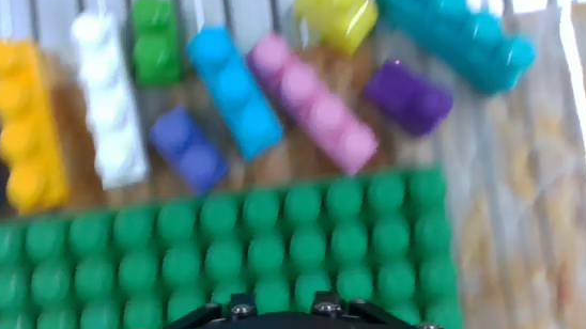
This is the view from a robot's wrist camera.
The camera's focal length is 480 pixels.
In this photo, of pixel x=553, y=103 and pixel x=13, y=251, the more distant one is pixel x=553, y=103.
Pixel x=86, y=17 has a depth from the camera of 15 inches.
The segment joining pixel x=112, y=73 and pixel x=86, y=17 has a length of 2 inches.
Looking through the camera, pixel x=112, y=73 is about 15 inches away.
